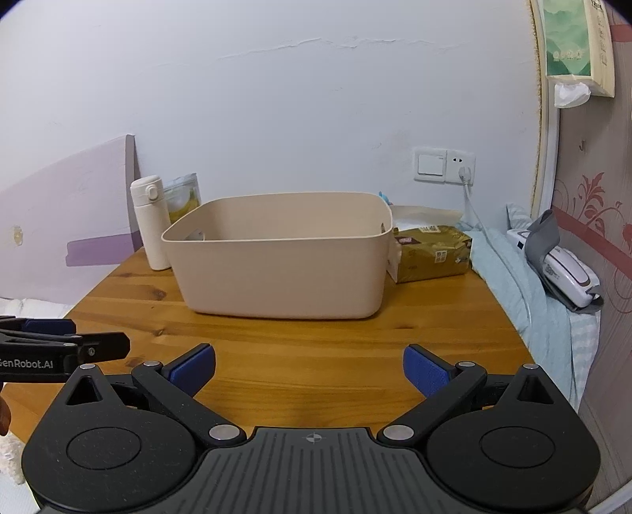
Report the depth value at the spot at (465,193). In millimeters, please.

702 millimeters.

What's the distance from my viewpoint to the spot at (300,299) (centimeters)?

34.6 centimeters.

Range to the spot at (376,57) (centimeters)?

55.5 centimeters.

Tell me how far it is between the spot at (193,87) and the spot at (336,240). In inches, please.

25.9 inches.

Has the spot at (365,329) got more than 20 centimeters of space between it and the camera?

Yes.

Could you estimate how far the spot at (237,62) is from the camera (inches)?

23.0 inches.

